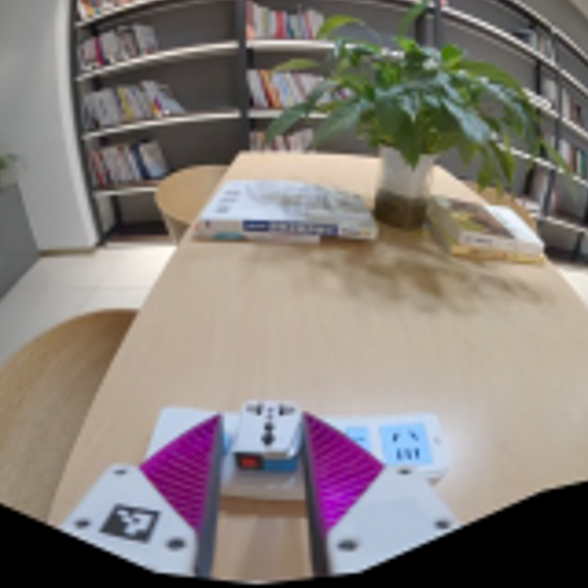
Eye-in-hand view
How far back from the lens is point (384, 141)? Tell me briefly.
It's 0.46 m away.
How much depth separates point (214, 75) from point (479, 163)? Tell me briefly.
Point (479, 163) is 0.30 m farther back.
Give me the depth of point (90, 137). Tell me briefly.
Somewhere near 1.63 m.
